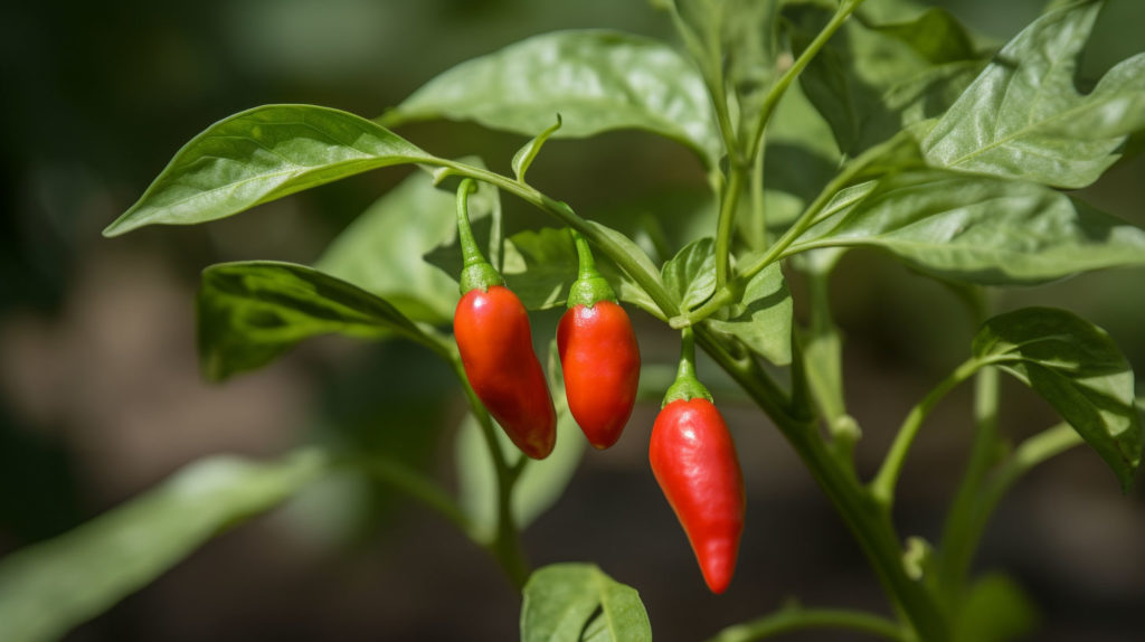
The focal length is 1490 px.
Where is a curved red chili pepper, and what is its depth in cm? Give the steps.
Position in the image: (701, 484)
Opposite edges: (680, 399), (726, 587)
Size in pixels = sqrt((726 - 680)^2 + (587 - 399)^2) = 194 px
Real size: about 3.3 cm
Distance from the camera = focal length * real size / size in pixels = 1490 * 3.3 / 194 = 25.3 cm
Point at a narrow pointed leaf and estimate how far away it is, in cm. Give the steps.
Position in the image: (574, 90)
Opposite edges: (388, 112), (707, 94)
Size in pixels = sqrt((707 - 388)^2 + (112 - 94)^2) = 320 px
Real size: about 7.1 cm
Distance from the camera = focal length * real size / size in pixels = 1490 * 7.1 / 320 = 33.1 cm
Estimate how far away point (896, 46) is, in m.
0.31
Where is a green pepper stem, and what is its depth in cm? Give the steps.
Position in the image: (471, 248)
Opposite edges: (462, 181), (480, 289)
Size in pixels = sqrt((480 - 462)^2 + (289 - 181)^2) = 109 px
Real size: about 1.9 cm
Distance from the camera = focal length * real size / size in pixels = 1490 * 1.9 / 109 = 26.0 cm
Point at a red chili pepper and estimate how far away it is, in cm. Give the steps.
Position in the image: (499, 348)
Opposite edges: (459, 188), (536, 458)
Size in pixels = sqrt((536 - 459)^2 + (458 - 188)^2) = 281 px
Real size: about 4.8 cm
Distance from the camera = focal length * real size / size in pixels = 1490 * 4.8 / 281 = 25.5 cm
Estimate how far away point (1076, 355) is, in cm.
25.2
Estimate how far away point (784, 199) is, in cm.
34.7
